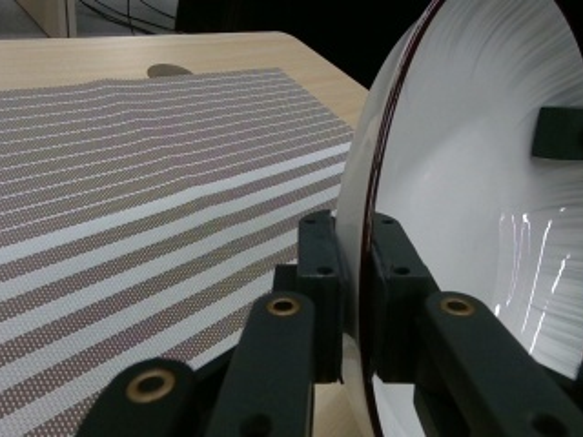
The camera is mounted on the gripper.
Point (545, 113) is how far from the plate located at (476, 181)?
1.7 in
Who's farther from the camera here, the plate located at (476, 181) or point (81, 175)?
Point (81, 175)
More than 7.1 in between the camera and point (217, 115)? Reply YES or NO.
YES
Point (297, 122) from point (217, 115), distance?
3.4 in
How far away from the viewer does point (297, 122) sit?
16.8 in
